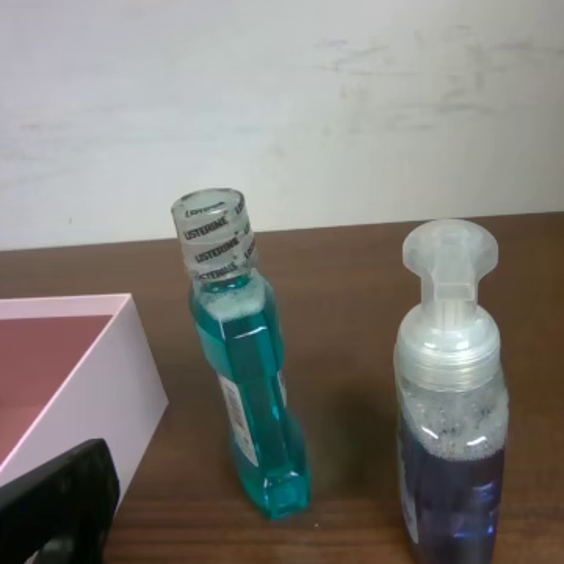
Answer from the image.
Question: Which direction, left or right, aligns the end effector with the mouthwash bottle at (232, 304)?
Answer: Left

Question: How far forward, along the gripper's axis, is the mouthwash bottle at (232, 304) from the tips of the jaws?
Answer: 12.1 centimeters

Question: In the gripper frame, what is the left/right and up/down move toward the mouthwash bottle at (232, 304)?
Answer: 5.5 centimeters to the left, then 2.9 centimeters down

